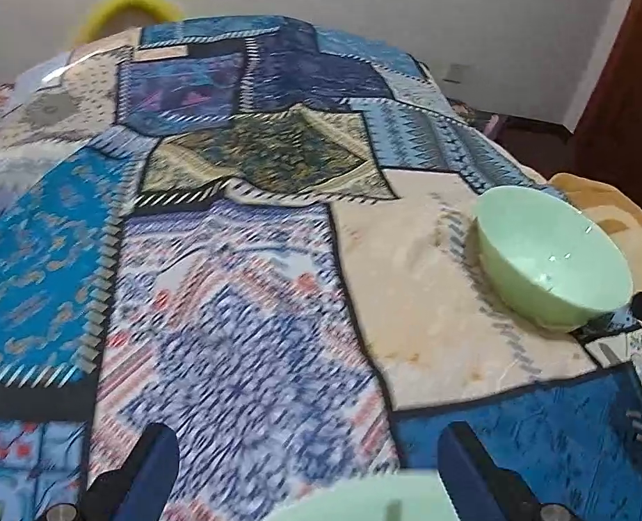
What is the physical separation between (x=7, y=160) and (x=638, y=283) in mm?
675

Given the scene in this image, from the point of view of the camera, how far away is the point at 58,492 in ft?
0.56

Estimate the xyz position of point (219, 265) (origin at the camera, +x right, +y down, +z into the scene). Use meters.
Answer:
(-0.068, 0.003, 0.280)

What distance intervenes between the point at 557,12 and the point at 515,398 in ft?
6.76

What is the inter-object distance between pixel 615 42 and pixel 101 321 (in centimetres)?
239.9

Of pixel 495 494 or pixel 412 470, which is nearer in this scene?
pixel 495 494

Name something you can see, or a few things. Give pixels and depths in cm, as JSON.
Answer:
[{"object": "patchwork quilt", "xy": [239, 299], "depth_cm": 26.1}]

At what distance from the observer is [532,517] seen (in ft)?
0.22

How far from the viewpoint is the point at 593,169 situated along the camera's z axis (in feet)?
6.14

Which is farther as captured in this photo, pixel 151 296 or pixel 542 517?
pixel 151 296

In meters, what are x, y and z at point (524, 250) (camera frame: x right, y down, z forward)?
(0.179, -0.013, 0.348)

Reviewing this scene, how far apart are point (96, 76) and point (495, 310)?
0.64 m

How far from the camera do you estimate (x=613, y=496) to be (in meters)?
0.19

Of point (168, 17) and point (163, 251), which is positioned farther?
point (168, 17)

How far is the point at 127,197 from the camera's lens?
0.34 meters

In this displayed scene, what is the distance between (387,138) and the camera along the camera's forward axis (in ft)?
1.61

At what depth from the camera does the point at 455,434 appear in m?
0.10

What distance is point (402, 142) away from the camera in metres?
0.49
